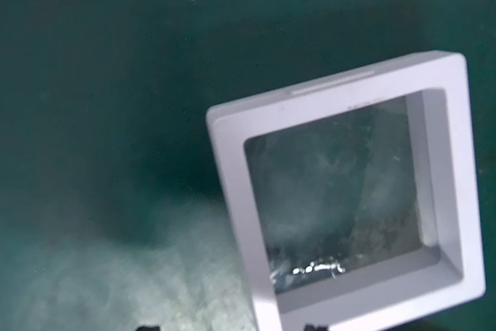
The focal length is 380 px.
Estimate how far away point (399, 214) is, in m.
0.116
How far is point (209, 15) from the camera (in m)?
0.104
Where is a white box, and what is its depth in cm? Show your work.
Pixel: (408, 286)
Opposite edges: (235, 237), (475, 177)
Size in the image = √((475 - 235)² + (237 - 177)²) = 247 px
Real size ≈ 6.7 cm
Depth = focal length × real size / size in the image = 380 × 6.7 / 247 = 10.3 cm
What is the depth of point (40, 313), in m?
0.112
